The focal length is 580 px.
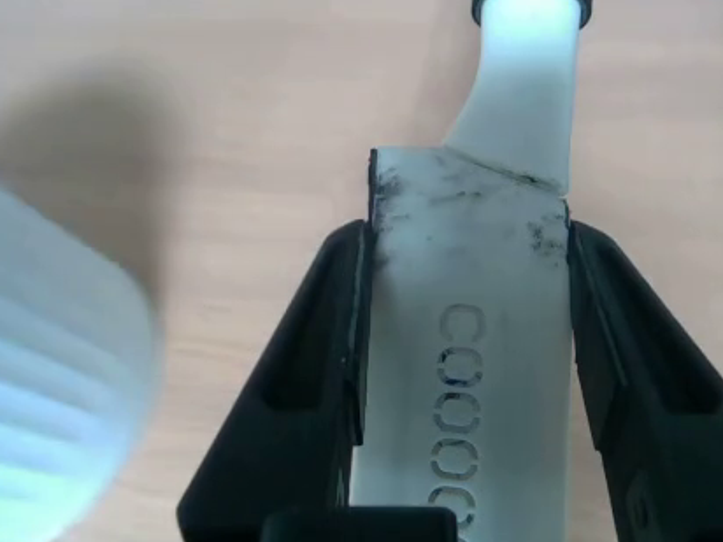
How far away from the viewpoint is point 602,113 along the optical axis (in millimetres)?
308

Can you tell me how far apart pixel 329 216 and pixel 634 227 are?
159 mm

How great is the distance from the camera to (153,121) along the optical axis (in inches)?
15.28

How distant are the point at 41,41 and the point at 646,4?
0.444m

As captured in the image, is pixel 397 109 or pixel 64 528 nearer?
pixel 64 528

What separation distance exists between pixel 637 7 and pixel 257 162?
25.9 centimetres

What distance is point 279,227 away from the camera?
32.0cm

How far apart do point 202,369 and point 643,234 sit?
0.225 metres

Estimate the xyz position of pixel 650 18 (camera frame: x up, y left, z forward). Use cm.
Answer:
(15.9, -18.1, 33.5)

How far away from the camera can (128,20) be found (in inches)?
17.76

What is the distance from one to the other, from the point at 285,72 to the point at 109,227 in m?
0.146

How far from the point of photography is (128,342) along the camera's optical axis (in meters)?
0.272

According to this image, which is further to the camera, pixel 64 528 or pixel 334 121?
pixel 334 121

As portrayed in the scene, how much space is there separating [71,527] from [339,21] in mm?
331

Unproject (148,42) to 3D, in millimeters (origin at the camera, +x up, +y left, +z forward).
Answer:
(168, 155, 432)

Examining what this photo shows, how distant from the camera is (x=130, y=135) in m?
0.386

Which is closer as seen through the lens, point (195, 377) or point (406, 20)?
point (195, 377)

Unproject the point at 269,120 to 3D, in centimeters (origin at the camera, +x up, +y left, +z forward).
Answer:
(9.5, 5.7, 36.5)

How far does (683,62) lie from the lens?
0.312 m

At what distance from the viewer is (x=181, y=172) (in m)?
0.359

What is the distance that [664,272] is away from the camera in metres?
0.254
